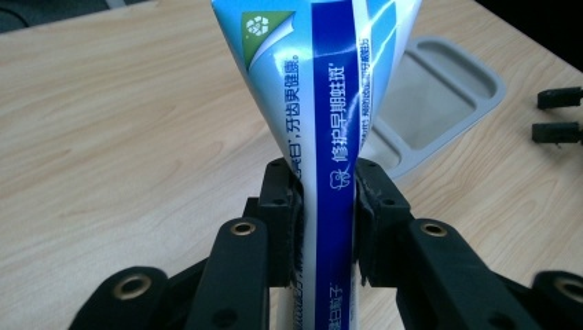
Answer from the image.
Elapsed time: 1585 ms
**Question:** Please estimate how far the spot at (373, 216) lies from the tube near (330, 124).
**Answer:** Approx. 2.6 cm

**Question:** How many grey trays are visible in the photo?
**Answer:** One tray

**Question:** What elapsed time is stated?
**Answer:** The stated elapsed time is 1585 ms.

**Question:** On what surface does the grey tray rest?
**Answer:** On a wooden table

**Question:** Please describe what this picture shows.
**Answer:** A black robotic gripper holds a blue-and-white tube with Chinese text above a light wood-grain table, on which a grey compartmented tray is also visible.

